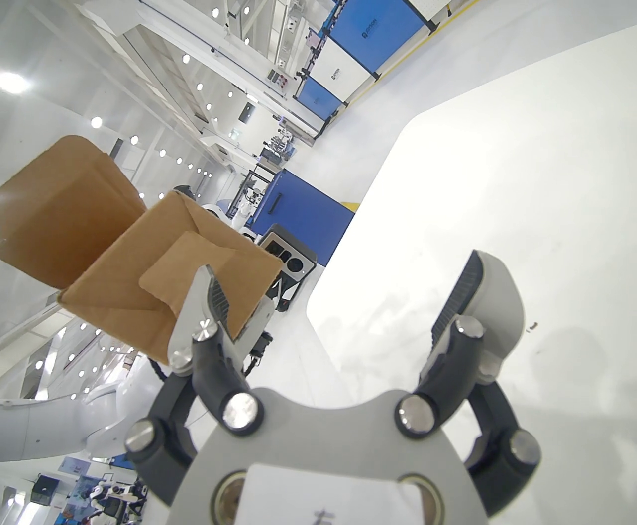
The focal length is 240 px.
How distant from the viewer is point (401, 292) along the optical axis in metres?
0.374

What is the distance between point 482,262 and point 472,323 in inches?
0.97

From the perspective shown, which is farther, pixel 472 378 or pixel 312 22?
pixel 312 22

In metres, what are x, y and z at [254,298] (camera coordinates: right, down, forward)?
(-0.044, 0.029, 0.148)

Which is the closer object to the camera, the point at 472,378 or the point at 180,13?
the point at 472,378

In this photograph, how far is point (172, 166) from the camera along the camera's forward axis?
552.0 cm

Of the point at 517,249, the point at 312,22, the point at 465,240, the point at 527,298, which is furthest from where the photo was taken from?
the point at 312,22

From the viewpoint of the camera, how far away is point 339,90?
4561 millimetres

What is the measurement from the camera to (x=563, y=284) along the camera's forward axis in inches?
8.40

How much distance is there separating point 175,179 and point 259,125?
2.391 m

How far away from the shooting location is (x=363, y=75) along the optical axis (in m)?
4.066

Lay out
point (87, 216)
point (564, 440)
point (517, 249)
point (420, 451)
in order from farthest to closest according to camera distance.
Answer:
1. point (517, 249)
2. point (564, 440)
3. point (87, 216)
4. point (420, 451)

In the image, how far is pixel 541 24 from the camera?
53.60 inches

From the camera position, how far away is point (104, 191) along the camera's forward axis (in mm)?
136

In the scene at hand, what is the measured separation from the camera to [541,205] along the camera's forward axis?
26.2 centimetres

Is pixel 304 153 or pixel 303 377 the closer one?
pixel 303 377

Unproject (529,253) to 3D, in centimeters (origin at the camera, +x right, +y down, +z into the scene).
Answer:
(21.2, 0.2, 25.0)

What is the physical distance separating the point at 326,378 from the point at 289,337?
80.1cm

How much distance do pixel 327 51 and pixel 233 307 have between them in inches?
197.66

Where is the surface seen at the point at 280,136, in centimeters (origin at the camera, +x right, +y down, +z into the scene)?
(-106.0, -268.8, 555.5)

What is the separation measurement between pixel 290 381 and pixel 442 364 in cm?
213.6

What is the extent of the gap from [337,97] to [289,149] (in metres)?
1.538

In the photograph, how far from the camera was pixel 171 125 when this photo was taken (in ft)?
17.550
